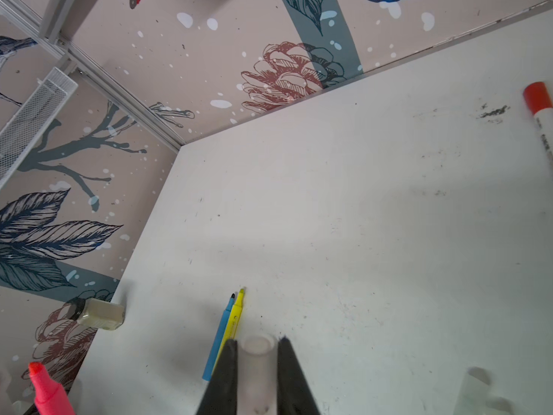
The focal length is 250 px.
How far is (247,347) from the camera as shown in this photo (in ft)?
0.294

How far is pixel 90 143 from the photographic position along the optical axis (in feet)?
2.209

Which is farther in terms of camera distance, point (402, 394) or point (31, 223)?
point (31, 223)

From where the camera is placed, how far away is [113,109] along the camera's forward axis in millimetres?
725

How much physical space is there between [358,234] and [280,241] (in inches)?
4.91

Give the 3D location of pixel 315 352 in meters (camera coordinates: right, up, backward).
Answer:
(0.046, -0.164, -0.310)

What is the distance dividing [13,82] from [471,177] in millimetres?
914

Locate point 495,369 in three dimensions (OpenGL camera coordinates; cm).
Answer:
(18.4, -12.8, -22.8)

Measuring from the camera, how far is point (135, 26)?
55.0 cm

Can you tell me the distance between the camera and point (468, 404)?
0.745ft

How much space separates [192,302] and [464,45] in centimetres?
58.9

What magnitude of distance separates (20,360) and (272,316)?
64.1 centimetres

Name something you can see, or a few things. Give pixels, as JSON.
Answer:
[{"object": "translucent cap", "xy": [256, 369]}]

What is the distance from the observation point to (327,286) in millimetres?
339

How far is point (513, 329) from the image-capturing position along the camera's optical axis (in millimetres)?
234

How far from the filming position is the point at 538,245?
0.250 meters

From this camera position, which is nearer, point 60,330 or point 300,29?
point 300,29

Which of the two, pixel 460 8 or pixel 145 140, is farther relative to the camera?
pixel 145 140
